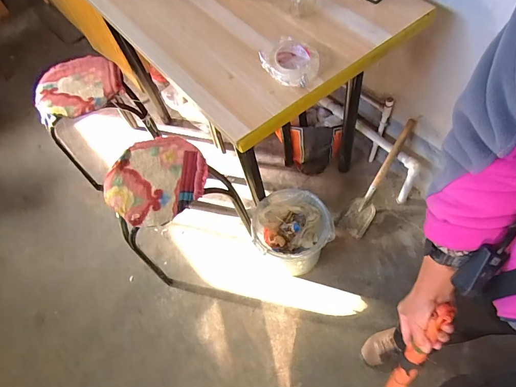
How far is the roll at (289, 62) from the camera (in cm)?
73.7
